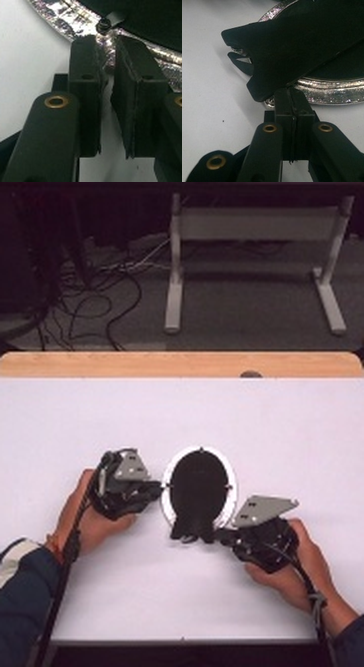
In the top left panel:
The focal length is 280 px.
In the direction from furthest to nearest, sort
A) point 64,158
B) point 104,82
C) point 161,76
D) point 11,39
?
point 11,39 → point 104,82 → point 161,76 → point 64,158

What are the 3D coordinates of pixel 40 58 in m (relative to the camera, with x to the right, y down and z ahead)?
(-0.022, -0.014, 0.119)

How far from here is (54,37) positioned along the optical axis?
12.3 cm

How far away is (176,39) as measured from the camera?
0.100m

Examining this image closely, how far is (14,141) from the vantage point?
0.069m

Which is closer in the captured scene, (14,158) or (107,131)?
(14,158)

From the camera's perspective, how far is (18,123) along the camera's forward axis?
4.25 inches

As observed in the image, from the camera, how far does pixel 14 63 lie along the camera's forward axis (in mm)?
118

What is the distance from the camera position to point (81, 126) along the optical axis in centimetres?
7.6

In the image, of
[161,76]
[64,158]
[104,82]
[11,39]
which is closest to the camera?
[64,158]

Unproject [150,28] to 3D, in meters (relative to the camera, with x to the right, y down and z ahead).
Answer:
(0.022, -0.023, 0.102)

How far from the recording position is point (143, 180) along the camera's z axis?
98mm

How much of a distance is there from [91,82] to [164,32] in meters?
0.043

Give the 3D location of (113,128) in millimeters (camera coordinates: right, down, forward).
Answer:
(8, 13, 100)

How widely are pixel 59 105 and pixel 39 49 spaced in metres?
0.058

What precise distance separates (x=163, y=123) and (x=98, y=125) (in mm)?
18

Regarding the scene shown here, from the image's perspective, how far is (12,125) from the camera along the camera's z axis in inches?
4.24

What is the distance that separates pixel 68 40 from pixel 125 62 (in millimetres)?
43

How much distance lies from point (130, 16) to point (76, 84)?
0.150 ft

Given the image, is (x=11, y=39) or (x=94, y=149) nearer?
(x=94, y=149)

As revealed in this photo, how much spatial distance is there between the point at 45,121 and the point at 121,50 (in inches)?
1.55

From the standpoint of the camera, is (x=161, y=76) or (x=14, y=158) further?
(x=161, y=76)

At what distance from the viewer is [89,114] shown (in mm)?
76
